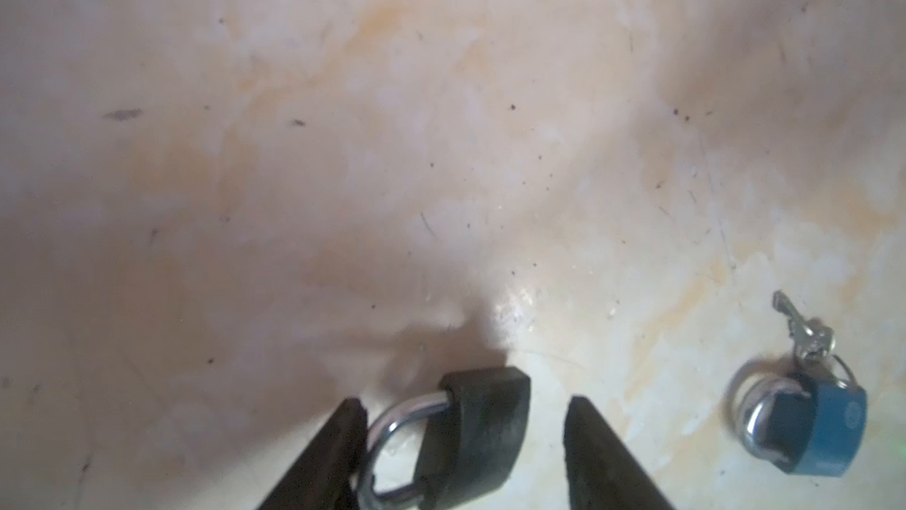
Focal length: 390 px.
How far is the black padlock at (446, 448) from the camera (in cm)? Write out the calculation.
Real size ≈ 3.0 cm
Edges: (423, 395), (470, 501)
Apparent size = √((470 - 423)² + (501 - 395)²) = 116 px
Depth = focal length × real size / apparent size = 390 × 3.0 / 116 = 10.1 cm
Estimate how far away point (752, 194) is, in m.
0.14
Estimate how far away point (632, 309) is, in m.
0.13
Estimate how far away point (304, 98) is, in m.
0.09
